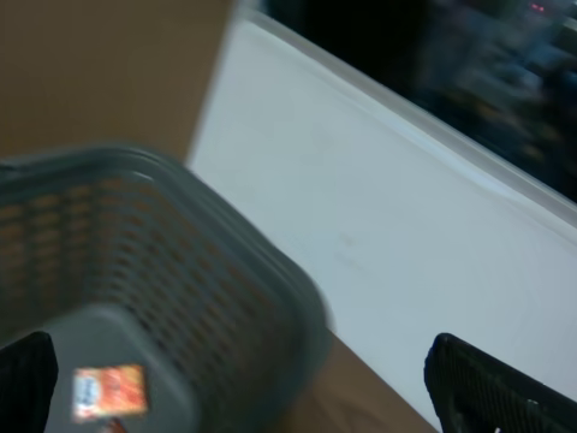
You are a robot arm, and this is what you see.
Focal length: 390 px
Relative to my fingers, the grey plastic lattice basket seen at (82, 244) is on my left.
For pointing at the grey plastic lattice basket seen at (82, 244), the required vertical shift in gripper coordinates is down.
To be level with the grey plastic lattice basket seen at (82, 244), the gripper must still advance 31.8 cm.
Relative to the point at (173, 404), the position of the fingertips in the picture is higher.
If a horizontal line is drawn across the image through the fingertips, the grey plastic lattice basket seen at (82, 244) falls above it.
